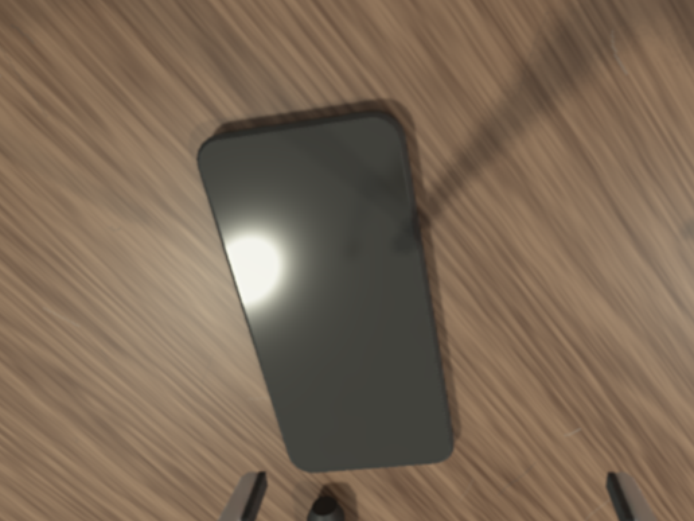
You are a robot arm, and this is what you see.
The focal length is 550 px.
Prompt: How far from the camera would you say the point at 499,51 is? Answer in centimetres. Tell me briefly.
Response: Its depth is about 16.8 cm.

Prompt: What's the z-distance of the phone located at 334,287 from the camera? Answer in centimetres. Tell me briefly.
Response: Depth: 20.3 cm.

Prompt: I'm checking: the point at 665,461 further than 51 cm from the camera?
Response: no

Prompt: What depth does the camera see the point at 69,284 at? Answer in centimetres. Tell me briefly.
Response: Roughly 23.2 cm.

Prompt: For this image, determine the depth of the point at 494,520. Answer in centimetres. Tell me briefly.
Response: It's 24.9 cm away.

